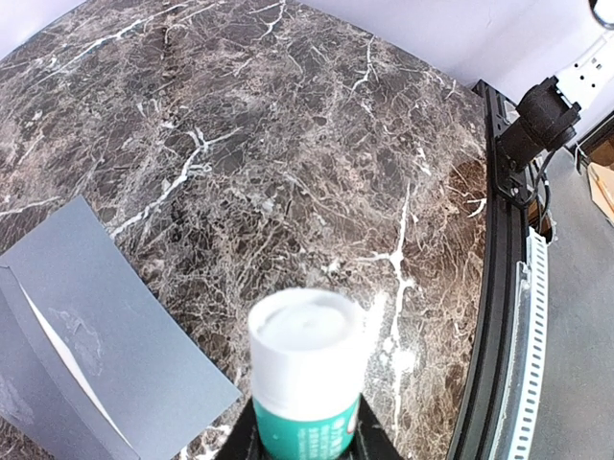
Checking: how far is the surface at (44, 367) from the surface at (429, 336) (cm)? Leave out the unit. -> 33.2
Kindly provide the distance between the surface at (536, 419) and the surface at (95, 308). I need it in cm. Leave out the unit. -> 45.8
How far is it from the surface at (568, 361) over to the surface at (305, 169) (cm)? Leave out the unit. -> 42.2
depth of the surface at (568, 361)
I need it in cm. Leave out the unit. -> 31.0
